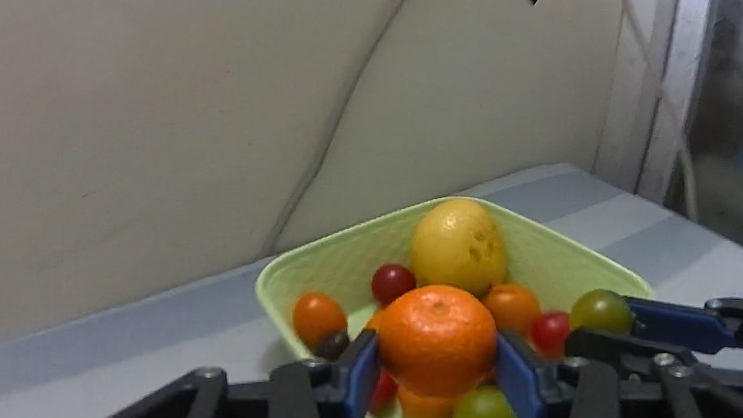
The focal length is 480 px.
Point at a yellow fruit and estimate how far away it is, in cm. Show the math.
Pixel: (456, 243)
Edge pixels: (412, 236), (507, 254)
Apparent span = √((507 - 412)² + (254 - 236)²) = 97 px
Physical span ≈ 5.9 cm
Depth = focal length × physical span / apparent span = 480 × 5.9 / 97 = 29.2 cm
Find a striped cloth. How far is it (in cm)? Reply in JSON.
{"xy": [162, 339], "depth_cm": 27.2}
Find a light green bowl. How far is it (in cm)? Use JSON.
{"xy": [556, 267], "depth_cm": 29.8}
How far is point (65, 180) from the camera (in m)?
0.243
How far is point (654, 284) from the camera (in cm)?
33.9
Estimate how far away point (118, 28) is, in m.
0.226
